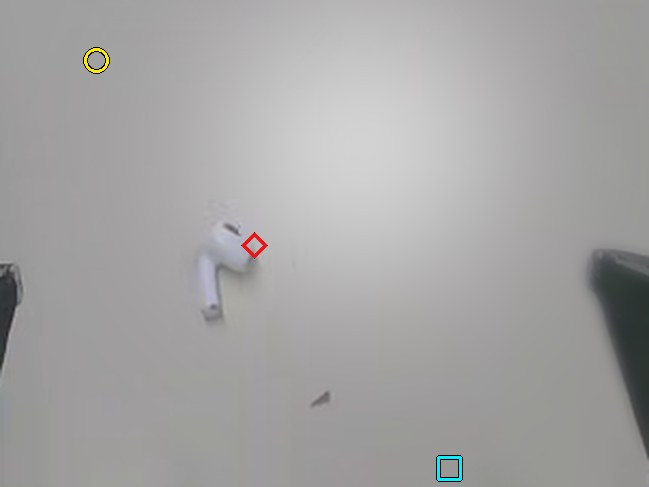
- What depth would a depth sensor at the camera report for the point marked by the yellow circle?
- Approximately 29.9 cm.
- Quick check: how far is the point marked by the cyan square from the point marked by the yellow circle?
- Approximately 18.7 cm.
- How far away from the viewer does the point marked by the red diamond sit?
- Approximately 26.5 cm.
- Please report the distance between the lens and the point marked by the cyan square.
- Approximately 23.1 cm.
